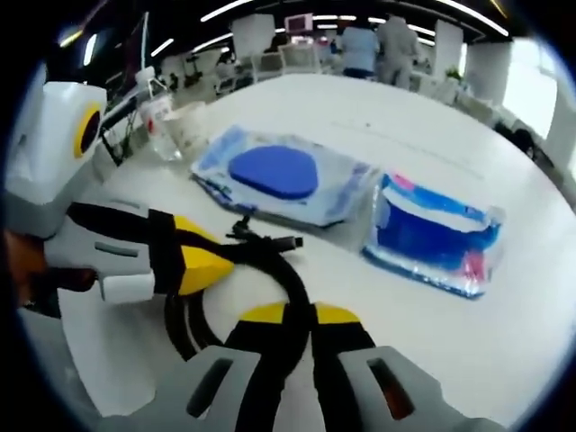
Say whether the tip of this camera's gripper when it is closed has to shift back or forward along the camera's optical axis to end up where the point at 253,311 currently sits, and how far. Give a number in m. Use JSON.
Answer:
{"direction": "back", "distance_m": 0.041}

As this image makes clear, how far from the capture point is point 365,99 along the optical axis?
1.378 feet

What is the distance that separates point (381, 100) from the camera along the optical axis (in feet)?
1.393

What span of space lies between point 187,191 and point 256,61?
8.645 feet

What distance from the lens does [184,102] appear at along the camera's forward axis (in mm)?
3471

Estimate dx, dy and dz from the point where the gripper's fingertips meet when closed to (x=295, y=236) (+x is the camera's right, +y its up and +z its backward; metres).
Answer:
(-0.013, 0.041, -0.036)

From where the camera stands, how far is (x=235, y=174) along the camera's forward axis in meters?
0.204

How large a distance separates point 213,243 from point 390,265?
5.56 inches

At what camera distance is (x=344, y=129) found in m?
0.291

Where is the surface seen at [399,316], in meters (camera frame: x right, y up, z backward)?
(0.075, -0.071, -0.113)

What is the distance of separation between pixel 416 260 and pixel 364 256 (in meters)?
0.046

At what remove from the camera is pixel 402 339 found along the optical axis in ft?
0.332

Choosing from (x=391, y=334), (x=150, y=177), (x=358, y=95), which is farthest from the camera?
(x=358, y=95)

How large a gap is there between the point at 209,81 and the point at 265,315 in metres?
4.981

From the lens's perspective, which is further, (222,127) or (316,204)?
(222,127)

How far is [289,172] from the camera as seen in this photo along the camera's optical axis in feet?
0.650

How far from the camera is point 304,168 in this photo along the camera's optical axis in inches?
7.90

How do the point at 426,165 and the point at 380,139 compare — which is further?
the point at 380,139

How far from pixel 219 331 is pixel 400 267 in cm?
14.7

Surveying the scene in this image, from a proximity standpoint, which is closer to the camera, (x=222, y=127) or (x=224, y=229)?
(x=224, y=229)

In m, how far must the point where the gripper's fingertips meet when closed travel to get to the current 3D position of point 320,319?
0.047

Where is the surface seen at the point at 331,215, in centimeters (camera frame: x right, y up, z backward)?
(2.8, 0.3, -15.4)

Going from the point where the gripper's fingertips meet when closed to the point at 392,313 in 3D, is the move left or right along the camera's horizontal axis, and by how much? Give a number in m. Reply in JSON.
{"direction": "right", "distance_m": 0.059}

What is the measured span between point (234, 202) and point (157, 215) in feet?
0.264

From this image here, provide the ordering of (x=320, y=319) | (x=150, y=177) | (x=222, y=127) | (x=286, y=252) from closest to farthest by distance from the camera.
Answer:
(x=320, y=319) → (x=286, y=252) → (x=150, y=177) → (x=222, y=127)

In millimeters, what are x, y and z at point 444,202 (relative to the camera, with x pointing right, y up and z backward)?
(163, 19, -166)

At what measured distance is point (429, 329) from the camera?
0.331ft
